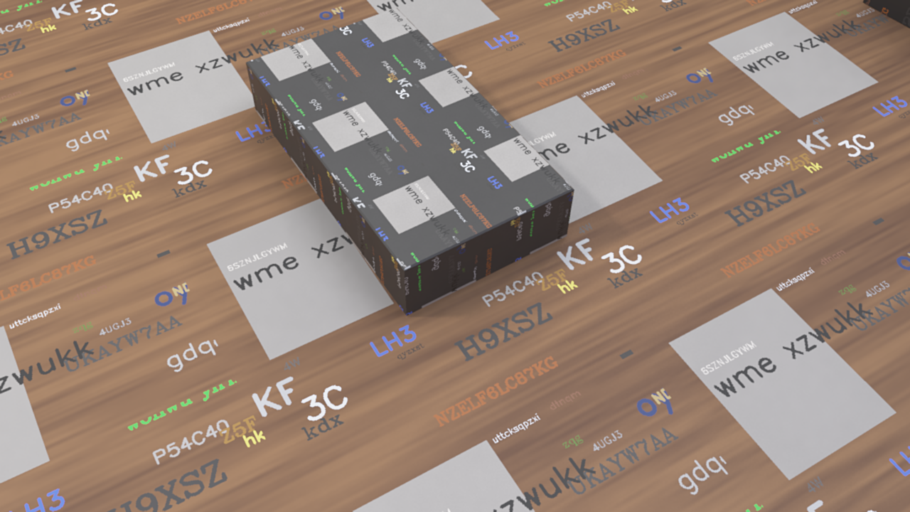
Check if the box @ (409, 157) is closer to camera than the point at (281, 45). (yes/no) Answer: yes
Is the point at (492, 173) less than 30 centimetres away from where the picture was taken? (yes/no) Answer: no
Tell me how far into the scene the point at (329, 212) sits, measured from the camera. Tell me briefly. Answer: Looks like 48.0 centimetres.
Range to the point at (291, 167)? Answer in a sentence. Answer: It's roughly 50.0 centimetres from the lens.
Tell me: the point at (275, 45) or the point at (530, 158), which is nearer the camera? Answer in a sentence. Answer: The point at (530, 158) sits closer.
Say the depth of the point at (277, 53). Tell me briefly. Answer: About 50.5 centimetres.
